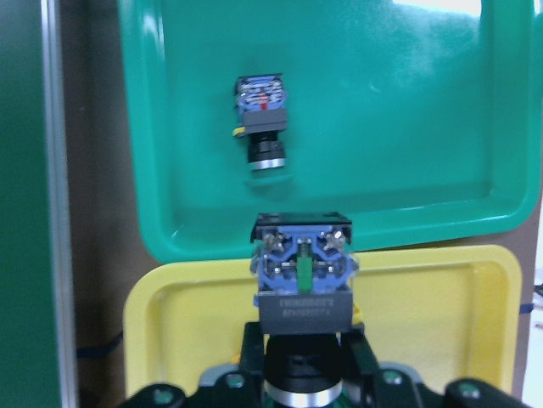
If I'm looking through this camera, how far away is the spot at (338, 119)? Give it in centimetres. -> Roughly 32.2 cm from the viewpoint.
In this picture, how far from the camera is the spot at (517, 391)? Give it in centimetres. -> I'd estimate 38.9 cm.
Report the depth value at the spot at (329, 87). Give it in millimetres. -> Close to 318 mm.
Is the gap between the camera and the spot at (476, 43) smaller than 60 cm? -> yes
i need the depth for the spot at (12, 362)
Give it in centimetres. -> Around 22.5 cm.
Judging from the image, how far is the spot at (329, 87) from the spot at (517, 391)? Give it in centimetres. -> My estimate is 35.2 cm.
